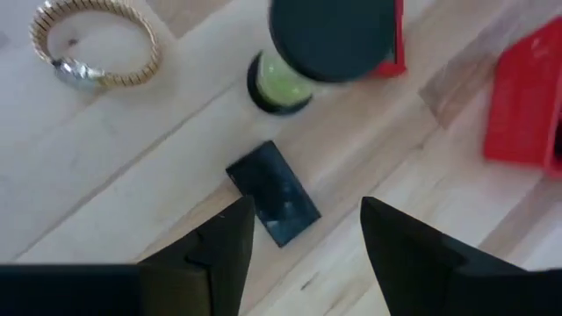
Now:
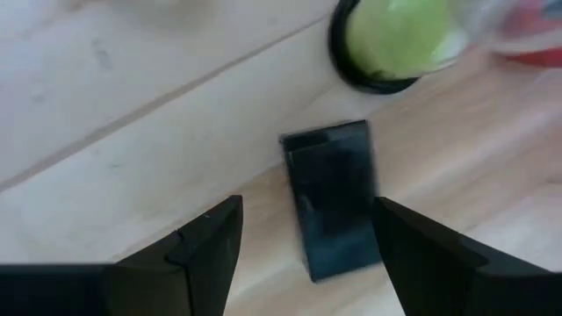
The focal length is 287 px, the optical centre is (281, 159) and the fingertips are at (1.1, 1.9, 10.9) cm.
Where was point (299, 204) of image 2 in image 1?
[252, 201]
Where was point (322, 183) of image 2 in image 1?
[259, 181]
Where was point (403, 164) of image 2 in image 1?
[311, 160]
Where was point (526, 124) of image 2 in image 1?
[387, 116]
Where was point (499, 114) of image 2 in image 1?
[368, 113]
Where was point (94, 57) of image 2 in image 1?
[104, 130]
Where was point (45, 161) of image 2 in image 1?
[83, 199]
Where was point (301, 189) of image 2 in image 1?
[248, 192]
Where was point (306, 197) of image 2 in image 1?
[252, 195]
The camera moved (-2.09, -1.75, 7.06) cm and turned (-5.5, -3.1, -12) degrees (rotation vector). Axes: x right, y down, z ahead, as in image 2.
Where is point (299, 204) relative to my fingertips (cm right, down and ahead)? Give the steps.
Same point in image 1: (252, 201)
Lens distortion: small
Corrected for the turn = (252, 201) rotated by (5.5, 3.1, 12) degrees = (263, 168)
Parallax in x = 263 - 299 = -36 px
Pixels from centre = 263 - 281 = -18 px
Depth = (focal length * move right - pixels from centre * move ahead) / parallax = (287 * (-2.09) - (-18) * 7.06) / (-36) = (-599.83 - (-127.08)) / (-36) = -472.75 / (-36) = 13.1 cm
Right of the camera = (x - centre x) * depth / focal length = (299 - 281) * 13.1 / 287 = 0.8 cm
Down from the camera = (y - centre y) * depth / focal length = (204 - 159) * 13.1 / 287 = 2.1 cm
Offset = (right, down, depth) - fingertips = (0.8, 2.1, 13.1) - (1.1, 1.9, 10.9) = (-0.3, 0.2, 2.2) cm
Between the fingers? no
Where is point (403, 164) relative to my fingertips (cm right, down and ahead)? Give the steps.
Same point in image 1: (311, 160)
Lens distortion: small
Corrected for the turn = (311, 160) rotated by (5.5, 3.1, 12) degrees = (329, 140)
Parallax in x = 329 - 403 = -74 px
Pixels from centre = 329 - 281 = 48 px
Depth = (focal length * move right - pixels from centre * move ahead) / parallax = (287 * (-2.09) - 48 * 7.06) / (-74) = (-599.83 - 338.88) / (-74) = -938.71 / (-74) = 12.7 cm
Right of the camera = (x - centre x) * depth / focal length = (403 - 281) * 12.7 / 287 = 5.4 cm
Down from the camera = (y - centre y) * depth / focal length = (164 - 159) * 12.7 / 287 = 0.2 cm
Offset = (right, down, depth) - fingertips = (5.4, 0.2, 12.7) - (1.1, 1.9, 10.9) = (4.3, -1.7, 1.8) cm
Between the fingers? no
